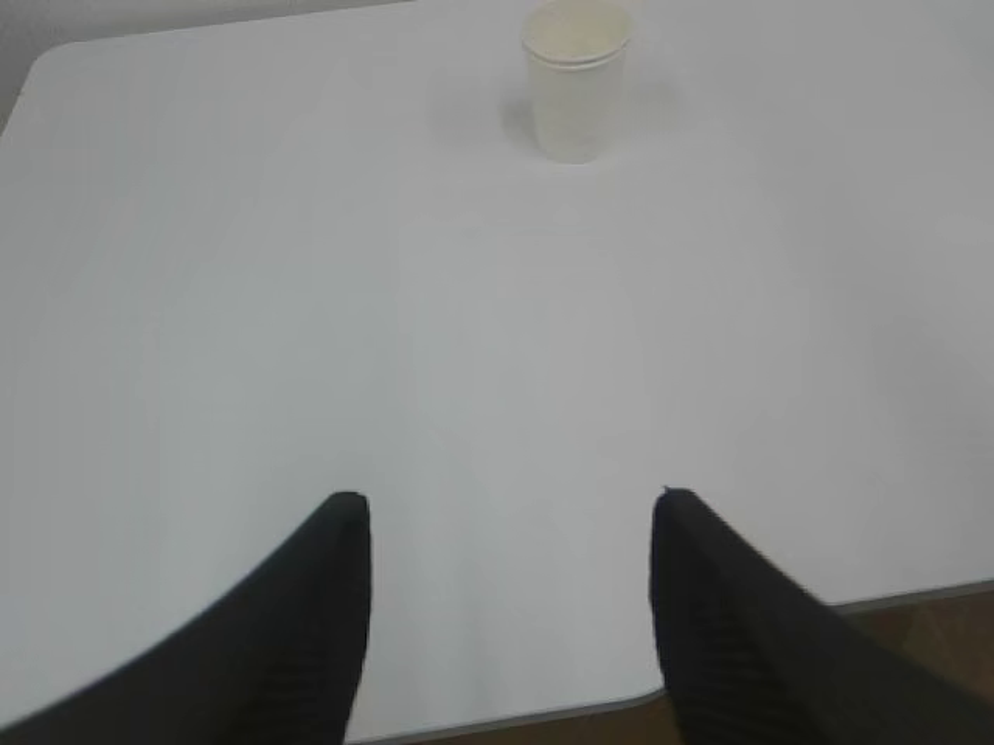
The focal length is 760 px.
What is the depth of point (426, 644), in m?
0.329
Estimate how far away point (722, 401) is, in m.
0.394
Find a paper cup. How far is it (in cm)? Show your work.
Pixel: (578, 79)
Edge pixels: (530, 82), (618, 82)
Size in pixels = 618 - 530 = 88 px
True size ≈ 5.5 cm
Depth = focal length * true size / size in pixels = 760 * 5.5 / 88 = 47.5 cm
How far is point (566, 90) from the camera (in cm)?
47.5
